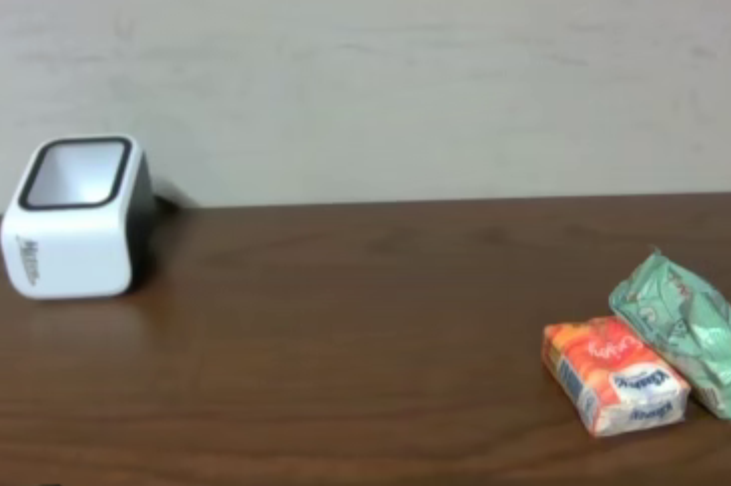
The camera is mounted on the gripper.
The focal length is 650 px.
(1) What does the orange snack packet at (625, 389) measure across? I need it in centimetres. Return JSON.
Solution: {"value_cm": 5.3}
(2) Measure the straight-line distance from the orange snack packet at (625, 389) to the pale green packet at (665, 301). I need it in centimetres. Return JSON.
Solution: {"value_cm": 6.8}
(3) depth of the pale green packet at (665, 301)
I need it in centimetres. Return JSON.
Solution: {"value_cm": 37.5}
